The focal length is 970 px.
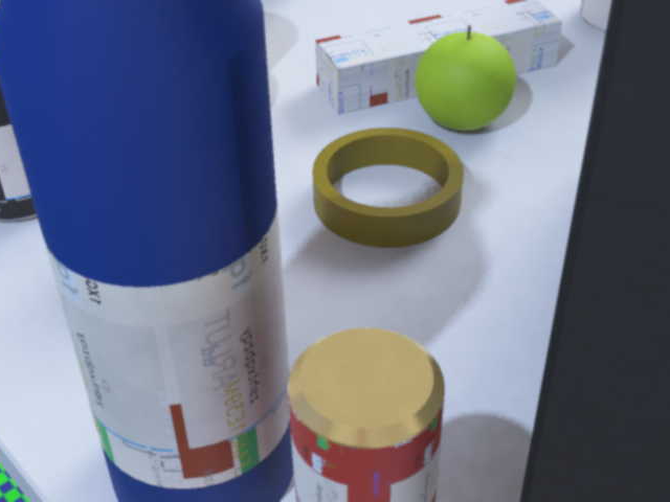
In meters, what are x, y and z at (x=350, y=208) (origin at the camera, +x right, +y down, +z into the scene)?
(0.009, -0.025, 0.571)

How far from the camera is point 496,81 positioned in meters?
0.634

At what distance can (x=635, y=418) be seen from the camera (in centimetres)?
29.8

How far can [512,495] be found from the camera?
447 millimetres

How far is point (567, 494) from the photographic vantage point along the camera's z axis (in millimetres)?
332

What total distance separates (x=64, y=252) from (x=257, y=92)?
87mm

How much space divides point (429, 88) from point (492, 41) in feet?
0.173

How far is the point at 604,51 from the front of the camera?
0.765 ft

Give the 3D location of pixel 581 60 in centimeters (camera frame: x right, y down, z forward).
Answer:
(18.8, -14.6, 74.2)

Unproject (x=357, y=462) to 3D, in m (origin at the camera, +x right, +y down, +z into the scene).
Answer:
(0.007, 0.069, 0.314)

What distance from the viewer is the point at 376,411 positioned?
1.028 feet

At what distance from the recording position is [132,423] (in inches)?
14.99

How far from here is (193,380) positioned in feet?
1.188

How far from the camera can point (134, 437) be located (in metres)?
0.387

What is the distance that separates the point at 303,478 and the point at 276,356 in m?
0.065

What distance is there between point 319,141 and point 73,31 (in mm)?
396
